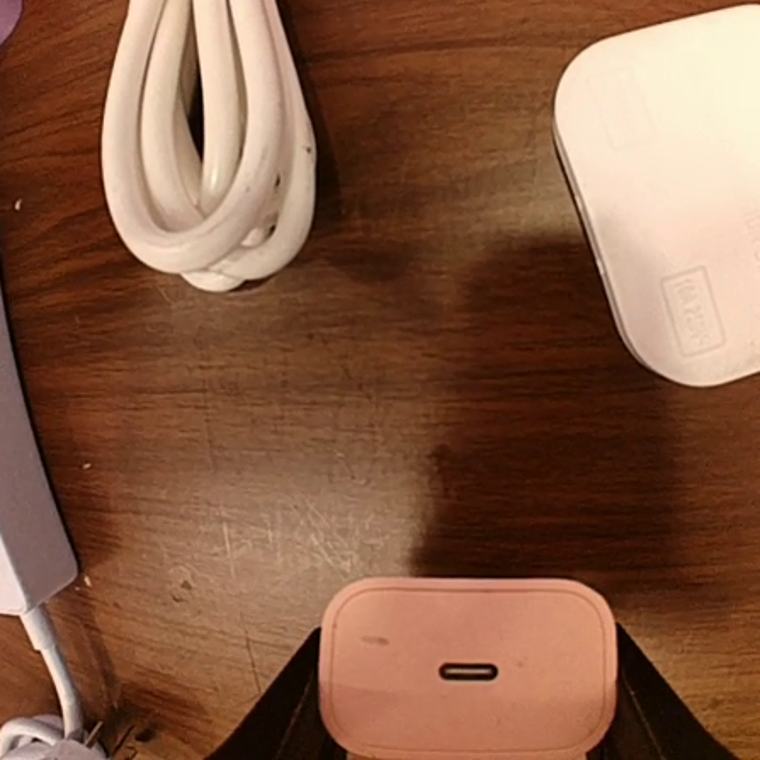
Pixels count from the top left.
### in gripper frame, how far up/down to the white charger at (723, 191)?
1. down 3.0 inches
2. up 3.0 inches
2. up 3.0 inches

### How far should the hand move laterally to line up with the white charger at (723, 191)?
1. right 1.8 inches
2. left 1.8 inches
1. right 1.8 inches

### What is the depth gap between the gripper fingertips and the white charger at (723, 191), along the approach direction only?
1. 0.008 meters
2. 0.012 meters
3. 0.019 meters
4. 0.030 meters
4. 0.030 meters

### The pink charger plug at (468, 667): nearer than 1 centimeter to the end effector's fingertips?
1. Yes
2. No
2. No

